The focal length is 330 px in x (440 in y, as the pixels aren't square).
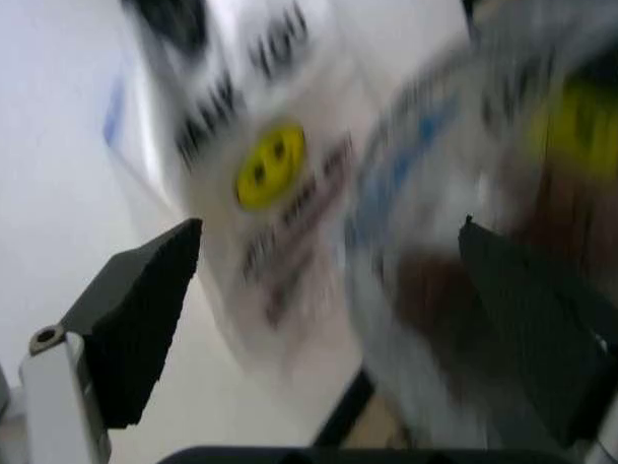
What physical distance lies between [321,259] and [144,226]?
239 millimetres

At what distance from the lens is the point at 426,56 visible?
0.625 meters

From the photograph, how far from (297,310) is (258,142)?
0.191m

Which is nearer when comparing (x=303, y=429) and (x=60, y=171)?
(x=60, y=171)

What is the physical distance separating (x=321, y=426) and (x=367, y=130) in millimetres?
374

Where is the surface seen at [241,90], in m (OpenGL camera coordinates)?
(-0.083, 0.128, -0.398)

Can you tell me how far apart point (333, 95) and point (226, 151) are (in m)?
0.154

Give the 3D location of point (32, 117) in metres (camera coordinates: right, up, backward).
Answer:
(-0.286, 0.089, -0.332)

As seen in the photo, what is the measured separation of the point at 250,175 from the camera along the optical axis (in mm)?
418

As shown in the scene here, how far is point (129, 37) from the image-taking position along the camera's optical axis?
0.337m

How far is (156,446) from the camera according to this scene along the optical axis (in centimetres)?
42.8

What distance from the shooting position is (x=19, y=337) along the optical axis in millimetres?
344

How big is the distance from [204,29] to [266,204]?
172 mm

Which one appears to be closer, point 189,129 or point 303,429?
point 189,129

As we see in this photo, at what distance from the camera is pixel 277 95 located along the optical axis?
415 millimetres

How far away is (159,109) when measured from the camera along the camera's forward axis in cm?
32.8

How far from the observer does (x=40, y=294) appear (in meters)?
0.350

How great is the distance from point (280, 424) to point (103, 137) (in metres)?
0.394

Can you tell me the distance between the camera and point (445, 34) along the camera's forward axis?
648 mm

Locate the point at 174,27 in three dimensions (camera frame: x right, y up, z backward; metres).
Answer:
(-0.151, 0.171, -0.363)

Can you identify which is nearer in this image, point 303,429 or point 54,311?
point 54,311
